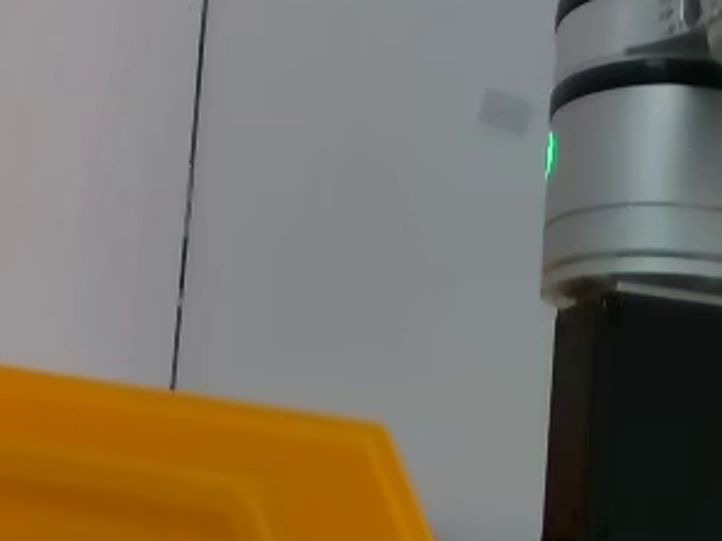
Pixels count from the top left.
Estimate, in the real 3D scene, the distance from the spot at pixel x=582, y=367 to the spot at pixel x=127, y=442.
=> 14.1 inches
Next: depth of the spot at pixel x=71, y=231 minus depth of the spot at pixel x=582, y=367.
=> 22.0 inches
The spot at pixel x=342, y=61 — depth?
=> 35.4 inches
